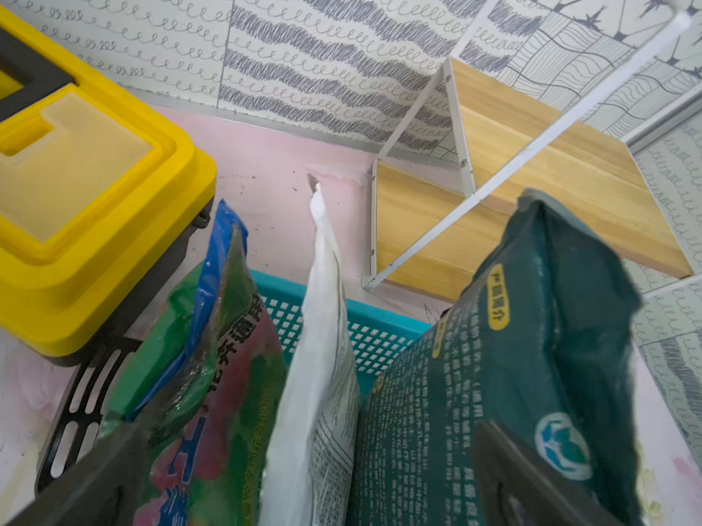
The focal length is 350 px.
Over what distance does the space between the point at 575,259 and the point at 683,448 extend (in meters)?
0.70

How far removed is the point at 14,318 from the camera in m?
0.17

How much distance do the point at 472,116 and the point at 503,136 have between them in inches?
1.56

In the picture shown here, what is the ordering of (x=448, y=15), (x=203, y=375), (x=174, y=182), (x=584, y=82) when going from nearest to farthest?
(x=203, y=375) → (x=174, y=182) → (x=448, y=15) → (x=584, y=82)

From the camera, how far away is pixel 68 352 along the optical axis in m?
0.19

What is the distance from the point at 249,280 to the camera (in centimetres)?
18.6

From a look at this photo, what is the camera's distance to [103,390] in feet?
0.87

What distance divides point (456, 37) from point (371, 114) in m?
0.16

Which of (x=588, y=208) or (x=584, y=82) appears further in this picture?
(x=584, y=82)

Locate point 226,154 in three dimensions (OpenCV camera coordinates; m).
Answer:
(-0.178, -0.145, 0.470)

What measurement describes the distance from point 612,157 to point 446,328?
1.418ft

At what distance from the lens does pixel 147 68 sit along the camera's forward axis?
1.436 ft

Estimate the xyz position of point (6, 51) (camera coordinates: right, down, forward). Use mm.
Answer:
(-231, -133, 200)

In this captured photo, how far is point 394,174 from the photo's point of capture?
21.67 inches

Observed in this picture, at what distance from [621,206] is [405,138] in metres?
0.31

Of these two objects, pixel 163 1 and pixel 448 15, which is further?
pixel 448 15

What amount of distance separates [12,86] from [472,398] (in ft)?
1.07

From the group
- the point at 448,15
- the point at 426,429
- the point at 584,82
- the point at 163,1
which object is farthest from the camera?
the point at 584,82

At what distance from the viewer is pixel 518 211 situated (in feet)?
0.55

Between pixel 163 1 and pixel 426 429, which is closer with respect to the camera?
pixel 426 429

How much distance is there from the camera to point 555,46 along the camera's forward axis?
550mm

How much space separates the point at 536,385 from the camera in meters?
0.14

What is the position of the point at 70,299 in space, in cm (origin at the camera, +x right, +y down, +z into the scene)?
(-15.8, 1.9, 17.9)
